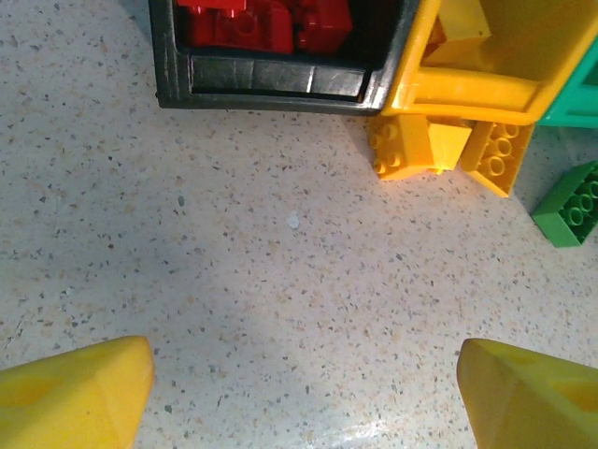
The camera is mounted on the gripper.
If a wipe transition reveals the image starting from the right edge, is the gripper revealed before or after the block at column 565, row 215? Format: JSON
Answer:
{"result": "after"}
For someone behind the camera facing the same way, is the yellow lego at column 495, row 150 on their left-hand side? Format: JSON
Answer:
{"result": "no"}
